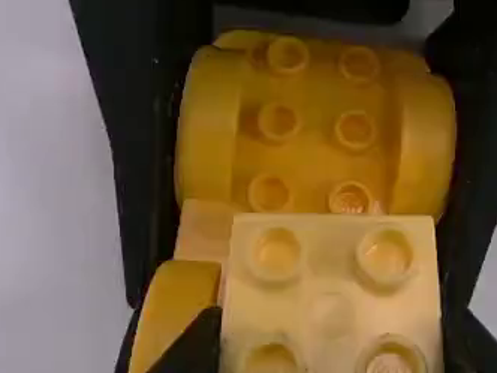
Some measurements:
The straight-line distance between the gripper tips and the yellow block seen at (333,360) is 1.2 cm.
